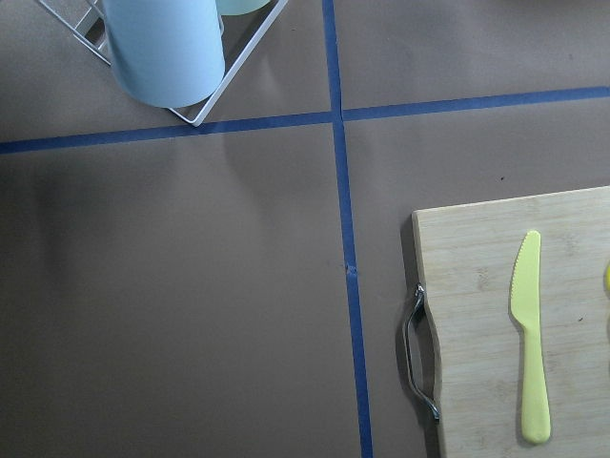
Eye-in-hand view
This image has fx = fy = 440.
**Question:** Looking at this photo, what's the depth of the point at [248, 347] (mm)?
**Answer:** Approximately 378 mm.

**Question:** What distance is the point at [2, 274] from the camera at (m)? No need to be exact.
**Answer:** Approximately 0.38 m.

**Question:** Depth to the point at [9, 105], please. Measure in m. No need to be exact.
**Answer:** Approximately 0.39 m.

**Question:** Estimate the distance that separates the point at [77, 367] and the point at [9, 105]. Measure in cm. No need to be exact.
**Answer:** Approximately 24 cm.

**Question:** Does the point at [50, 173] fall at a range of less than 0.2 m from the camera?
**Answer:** No.

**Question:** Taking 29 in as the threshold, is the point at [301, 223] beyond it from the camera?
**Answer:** No.

